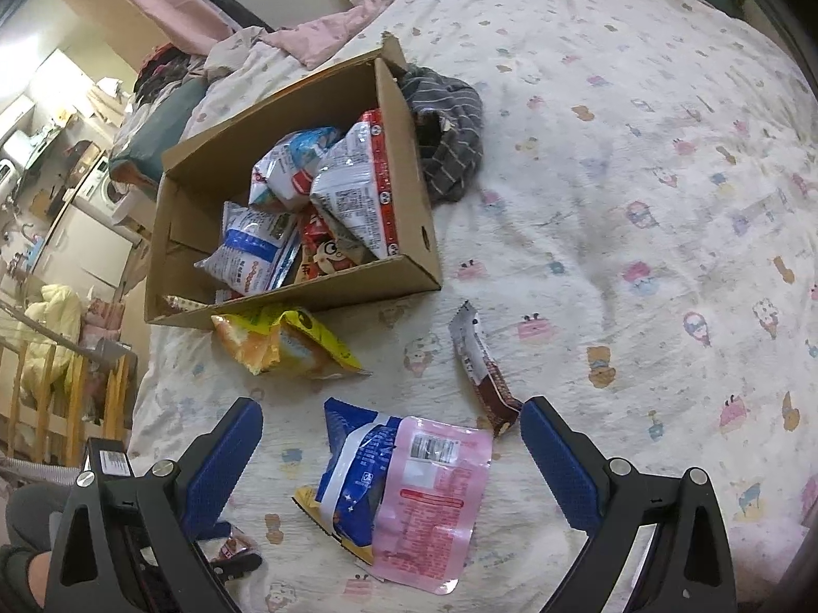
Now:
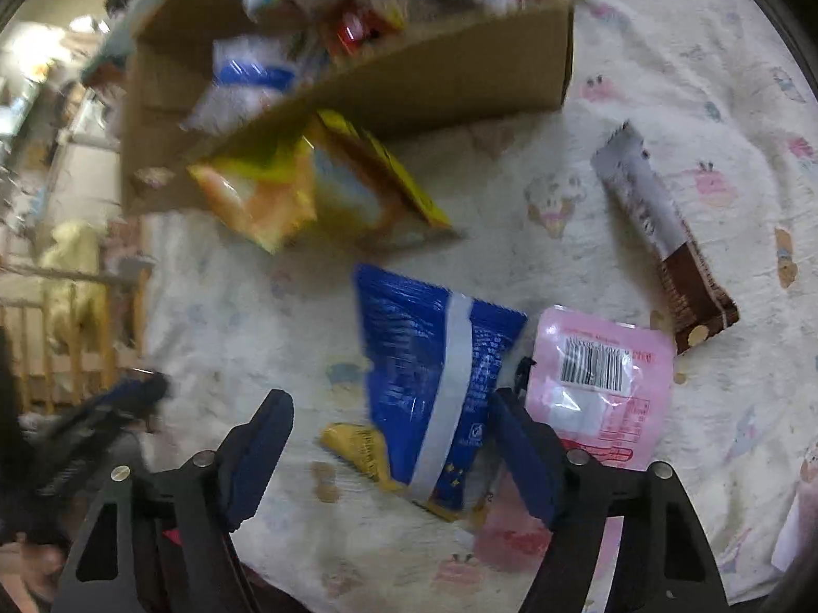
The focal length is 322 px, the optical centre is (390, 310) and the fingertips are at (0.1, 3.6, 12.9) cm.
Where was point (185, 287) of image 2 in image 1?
[179, 383]
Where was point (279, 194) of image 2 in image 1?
[260, 342]
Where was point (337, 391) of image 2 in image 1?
[288, 467]
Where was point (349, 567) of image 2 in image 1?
[286, 589]
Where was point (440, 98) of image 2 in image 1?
[355, 292]
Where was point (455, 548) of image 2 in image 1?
[357, 570]
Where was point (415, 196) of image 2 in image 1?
[336, 354]
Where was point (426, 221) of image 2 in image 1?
[342, 368]
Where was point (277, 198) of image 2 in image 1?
[259, 344]
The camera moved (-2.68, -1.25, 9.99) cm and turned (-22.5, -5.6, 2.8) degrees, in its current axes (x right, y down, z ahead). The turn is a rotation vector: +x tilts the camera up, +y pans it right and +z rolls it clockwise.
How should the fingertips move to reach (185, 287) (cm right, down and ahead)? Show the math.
Same point in image 1: (179, 383)
Lens distortion: too large to triangulate
Depth by eye ≈ 24.9 cm
Right of the camera ≈ -18.7 cm
Down from the camera ≈ -2.1 cm
Offset = (right, down, depth) - fingertips = (-18.7, -2.1, 24.9) - (0.1, 3.6, 12.9) = (-18.8, -5.7, 12.0) cm
If I closed now, would that point be between the fingertips? no
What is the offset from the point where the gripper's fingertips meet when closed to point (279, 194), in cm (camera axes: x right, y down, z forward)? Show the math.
Same point in image 1: (260, 342)
Lens distortion: too large to triangulate
Depth by eye ≈ 11.4 cm
Right of the camera ≈ -4.3 cm
Down from the camera ≈ -4.5 cm
Offset = (right, down, depth) - fingertips = (-4.3, -4.5, 11.4) - (0.1, 3.6, 12.9) = (-4.4, -8.1, -1.5) cm
If I closed now, would that point be between the fingertips? no
